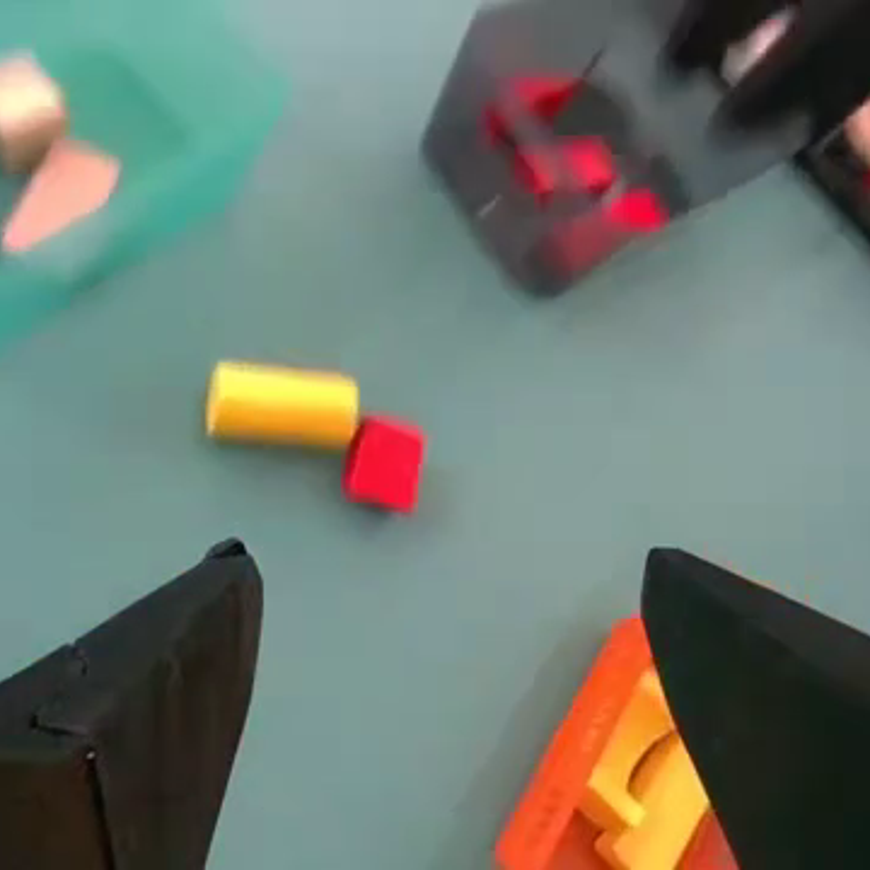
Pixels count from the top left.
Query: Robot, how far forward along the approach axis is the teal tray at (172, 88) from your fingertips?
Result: ~320mm
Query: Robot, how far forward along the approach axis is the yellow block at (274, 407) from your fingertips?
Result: ~214mm
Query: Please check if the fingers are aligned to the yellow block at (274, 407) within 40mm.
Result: No
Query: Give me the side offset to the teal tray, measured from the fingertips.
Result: Left 116mm
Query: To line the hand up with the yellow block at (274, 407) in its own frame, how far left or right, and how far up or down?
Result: Left 57mm / down 42mm
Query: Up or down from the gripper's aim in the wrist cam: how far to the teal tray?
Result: Up 88mm
